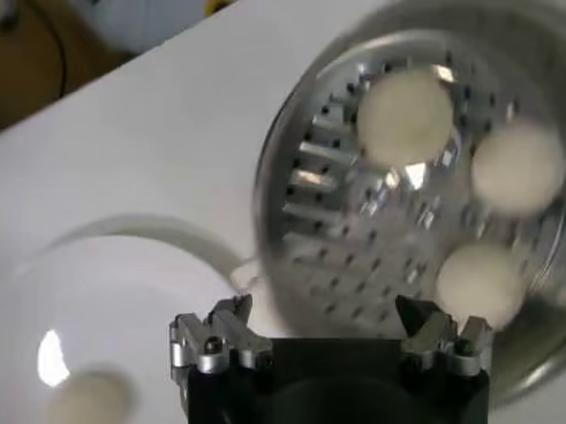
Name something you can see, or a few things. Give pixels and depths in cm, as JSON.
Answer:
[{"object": "tray", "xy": [326, 184], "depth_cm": 31.1}]

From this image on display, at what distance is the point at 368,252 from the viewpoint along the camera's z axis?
1.074ft

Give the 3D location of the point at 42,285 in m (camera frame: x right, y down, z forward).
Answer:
(-0.269, 0.082, 0.437)

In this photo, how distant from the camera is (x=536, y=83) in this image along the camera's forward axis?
29.6 centimetres

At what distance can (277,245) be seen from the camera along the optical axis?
30.8 centimetres

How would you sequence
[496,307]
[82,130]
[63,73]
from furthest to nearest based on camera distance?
[63,73] → [82,130] → [496,307]

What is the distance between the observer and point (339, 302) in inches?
13.05

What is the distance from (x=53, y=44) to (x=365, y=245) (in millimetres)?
1111

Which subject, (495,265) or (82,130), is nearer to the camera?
(495,265)

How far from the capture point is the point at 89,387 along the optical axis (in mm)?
454

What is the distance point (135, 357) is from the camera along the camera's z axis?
1.521ft

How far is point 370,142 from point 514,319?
0.660 feet

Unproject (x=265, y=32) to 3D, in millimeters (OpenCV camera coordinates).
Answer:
(-19, -204, 431)

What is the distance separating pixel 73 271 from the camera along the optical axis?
17.27 inches

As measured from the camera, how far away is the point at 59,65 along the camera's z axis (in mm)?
1061

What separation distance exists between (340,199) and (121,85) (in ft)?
0.93

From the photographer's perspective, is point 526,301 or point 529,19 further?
point 526,301

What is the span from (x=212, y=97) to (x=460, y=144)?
27.1 centimetres
